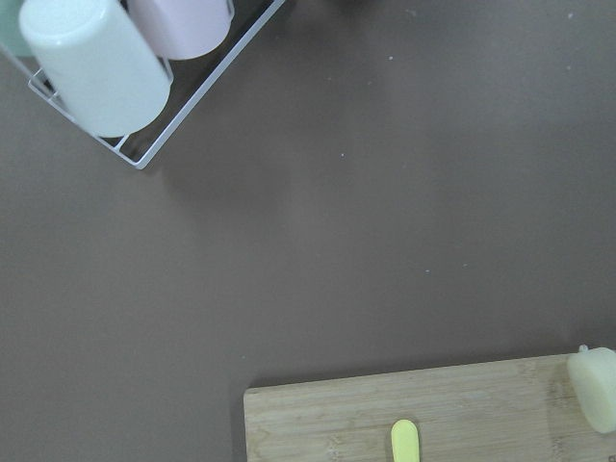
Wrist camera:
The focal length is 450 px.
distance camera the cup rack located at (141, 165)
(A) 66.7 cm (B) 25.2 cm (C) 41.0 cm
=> C
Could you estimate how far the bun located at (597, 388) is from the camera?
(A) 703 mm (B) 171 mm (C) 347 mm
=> C
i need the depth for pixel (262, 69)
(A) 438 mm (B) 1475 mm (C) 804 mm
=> A
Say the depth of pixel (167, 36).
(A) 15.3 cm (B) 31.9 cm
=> B
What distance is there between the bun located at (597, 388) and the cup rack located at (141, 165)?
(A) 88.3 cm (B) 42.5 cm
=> B
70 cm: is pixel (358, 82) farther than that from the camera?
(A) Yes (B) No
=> B
